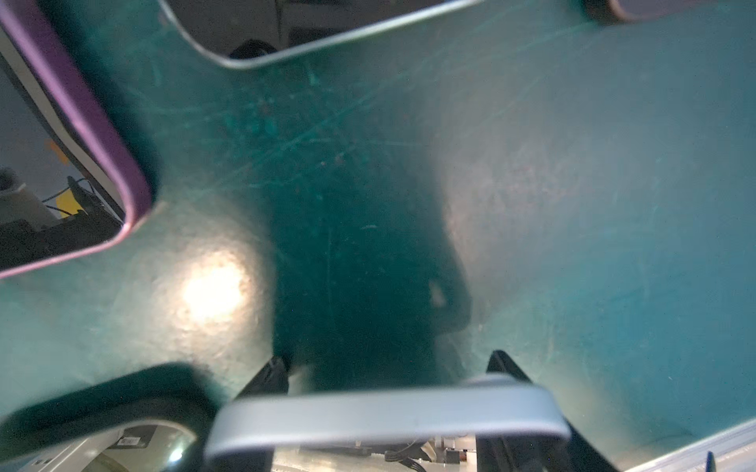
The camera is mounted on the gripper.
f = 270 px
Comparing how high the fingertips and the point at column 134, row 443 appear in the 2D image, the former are higher.
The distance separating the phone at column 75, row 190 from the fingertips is 3.7 in.
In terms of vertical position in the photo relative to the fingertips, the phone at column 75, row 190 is further up.
